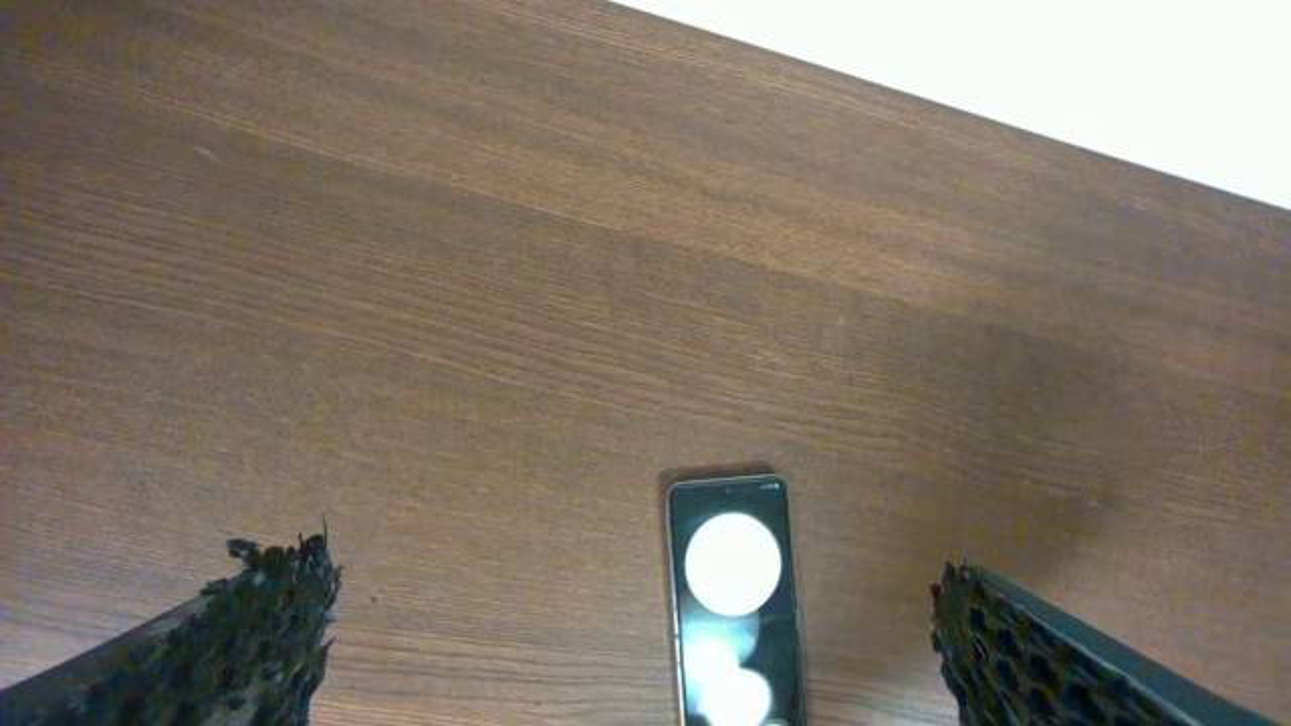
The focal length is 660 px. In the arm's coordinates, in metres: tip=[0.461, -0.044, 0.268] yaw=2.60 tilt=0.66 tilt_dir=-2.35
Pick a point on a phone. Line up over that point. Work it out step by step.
Phone: at (729, 513)
Going straight down, the gripper lands at: (553, 513)
Gap right in the image ~ 0.099 m
Gap up in the image ~ 0.000 m
Image right, in the arm's axes = (cos(yaw), sin(yaw)) = (cos(2.60), sin(2.60)) = (-0.857, 0.516)
Image up, in the arm's axes = (-sin(yaw), cos(yaw)) = (-0.516, -0.857)
Move = gap right * image right + gap up * image up = 0.099 * (-0.857, 0.516) + 0.000 * (-0.516, -0.857) = (-0.085, 0.051) m
Goal = tip + move = (0.461, -0.044) + (-0.085, 0.051) = (0.376, 0.007) m
Distance to move = sqrt((-0.085)**2 + 0.051**2) = 0.099 m
Lined up to begin with (within 0.02 m)? 0.099 >= 0.02, so no
